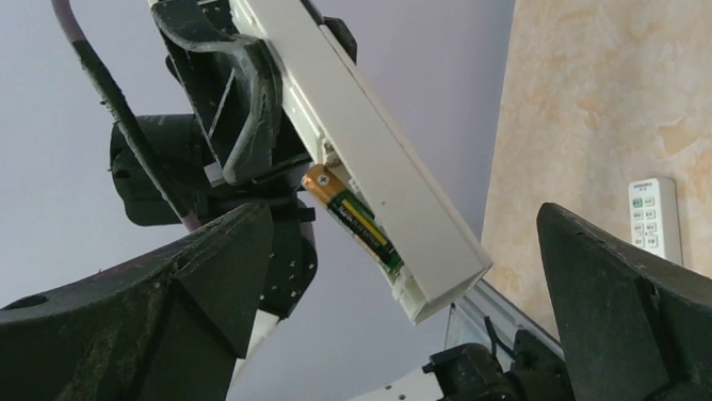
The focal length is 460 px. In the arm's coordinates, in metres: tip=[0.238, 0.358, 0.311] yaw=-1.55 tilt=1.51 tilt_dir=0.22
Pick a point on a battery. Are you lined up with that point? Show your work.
Battery: at (324, 185)
Going straight down, the gripper lands at: (401, 211)
Offset right in the picture ≈ -0.001 m
Offset up in the picture ≈ 0.006 m
Picture right, in the arm's axes = (cos(yaw), sin(yaw)) = (cos(-1.55), sin(-1.55)) = (0.021, -1.000)
Picture up, in the arm's axes = (-sin(yaw), cos(yaw)) = (1.000, 0.021)
Move = offset right · picture right + offset up · picture up = -0.001 · (0.021, -1.000) + 0.006 · (1.000, 0.021) = (0.006, 0.001) m
Goal = tip + move = (0.238, 0.358) + (0.006, 0.001) = (0.244, 0.359) m
Distance to move = √(0.006² + 0.001²) = 0.006 m
Lined up (within 0.02 m)? 0.006 < 0.02, so yes
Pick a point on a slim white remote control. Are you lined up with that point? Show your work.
Slim white remote control: at (650, 192)
Going straight down, the gripper lands at: (401, 211)
Offset right in the picture ≈ -0.145 m, ignoring height (the point only appears right of the landing spot because of the viewpoint)
Offset up in the picture ≈ 0.101 m
Picture right, in the arm's axes = (cos(yaw), sin(yaw)) = (cos(-1.55), sin(-1.55)) = (0.021, -1.000)
Picture up, in the arm's axes = (-sin(yaw), cos(yaw)) = (1.000, 0.021)
Move = offset right · picture right + offset up · picture up = -0.145 · (0.021, -1.000) + 0.101 · (1.000, 0.021) = (0.098, 0.147) m
Goal = tip + move = (0.238, 0.358) + (0.098, 0.147) = (0.336, 0.505) m
Distance to move = √(0.098² + 0.147²) = 0.177 m
Lined up (within 0.02 m)? 0.177 ≥ 0.02, so no
